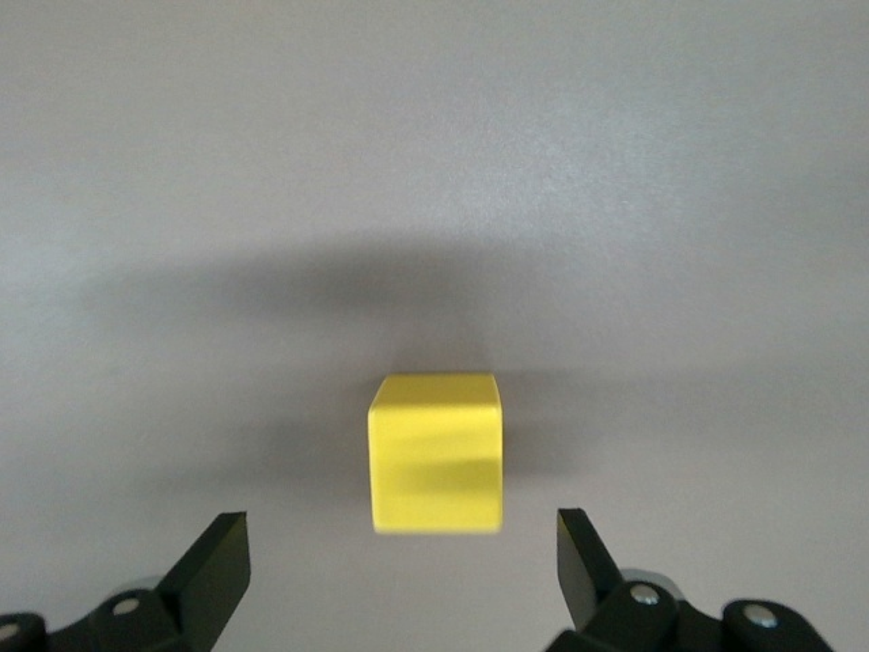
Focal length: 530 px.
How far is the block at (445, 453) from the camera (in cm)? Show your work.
Physical size ≈ 4.8 cm
Edge pixels: (368, 453), (503, 453)
Size in the image = 503 − 368 = 135 px
Depth = focal length × physical size / size in the image = 530 × 4.8 / 135 = 18.8 cm
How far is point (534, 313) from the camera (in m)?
0.230
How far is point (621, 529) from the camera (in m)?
0.247
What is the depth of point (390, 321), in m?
0.233
